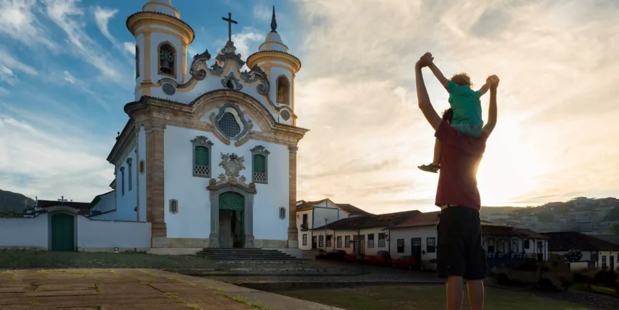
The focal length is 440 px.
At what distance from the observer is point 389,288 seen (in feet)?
36.1

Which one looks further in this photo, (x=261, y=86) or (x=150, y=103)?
(x=261, y=86)

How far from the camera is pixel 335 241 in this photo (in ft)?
113

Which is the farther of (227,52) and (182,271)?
(227,52)

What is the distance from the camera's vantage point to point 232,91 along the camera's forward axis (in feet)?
71.1

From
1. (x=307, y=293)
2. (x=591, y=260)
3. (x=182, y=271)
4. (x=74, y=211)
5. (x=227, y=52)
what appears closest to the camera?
(x=307, y=293)

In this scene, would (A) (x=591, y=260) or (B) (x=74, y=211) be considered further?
(A) (x=591, y=260)

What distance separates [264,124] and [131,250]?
889cm

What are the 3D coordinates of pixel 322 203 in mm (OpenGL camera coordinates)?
(1232, -4695, -42219)

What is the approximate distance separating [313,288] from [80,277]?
461 centimetres

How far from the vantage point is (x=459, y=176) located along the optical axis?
8.63 feet

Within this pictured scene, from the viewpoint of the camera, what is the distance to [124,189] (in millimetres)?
24578

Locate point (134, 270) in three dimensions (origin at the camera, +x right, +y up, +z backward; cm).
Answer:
(-374, -246, -931)

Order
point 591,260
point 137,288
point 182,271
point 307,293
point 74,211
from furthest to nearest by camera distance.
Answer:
point 591,260
point 74,211
point 182,271
point 307,293
point 137,288

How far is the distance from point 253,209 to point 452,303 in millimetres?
20012

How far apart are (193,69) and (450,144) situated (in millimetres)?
20388

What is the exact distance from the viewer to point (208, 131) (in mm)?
21172

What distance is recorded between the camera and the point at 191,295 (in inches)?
175

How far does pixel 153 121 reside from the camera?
64.6ft

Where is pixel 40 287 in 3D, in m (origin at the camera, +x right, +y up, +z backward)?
(-3.15, -1.56, -5.12)

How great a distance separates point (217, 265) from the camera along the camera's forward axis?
15.4 metres

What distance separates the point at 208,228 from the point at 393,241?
38.7 ft

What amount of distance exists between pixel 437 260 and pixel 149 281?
15.7ft
